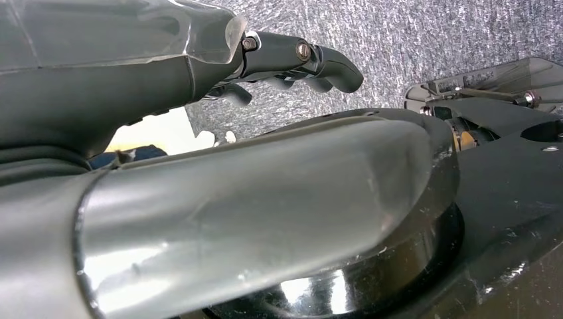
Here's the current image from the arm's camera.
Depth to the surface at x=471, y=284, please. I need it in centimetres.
Depth: 9.0 cm.
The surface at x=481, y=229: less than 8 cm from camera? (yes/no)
no
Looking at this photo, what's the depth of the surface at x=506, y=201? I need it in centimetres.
That's 12.0 cm.
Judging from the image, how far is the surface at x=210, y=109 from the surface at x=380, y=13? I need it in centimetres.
It comes to 73.6 cm.
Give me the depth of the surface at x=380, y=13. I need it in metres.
Somewhere near 0.662 m.
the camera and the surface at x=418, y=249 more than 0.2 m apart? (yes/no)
no
